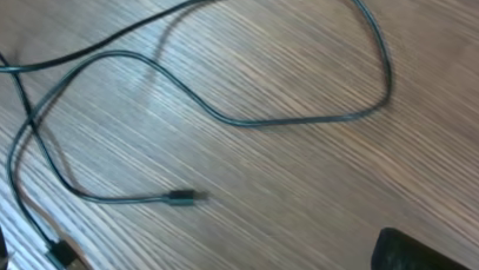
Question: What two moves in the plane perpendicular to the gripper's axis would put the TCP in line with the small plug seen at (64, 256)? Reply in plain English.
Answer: The in-plane displacement from the gripper axis to the small plug seen at (64, 256) amounts to 8.5 centimetres left and 12.6 centimetres down.

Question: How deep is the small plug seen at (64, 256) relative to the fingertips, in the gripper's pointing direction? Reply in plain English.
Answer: Only counting the approach direction, the small plug seen at (64, 256) is forward of the fingertip plane by 11.3 centimetres.

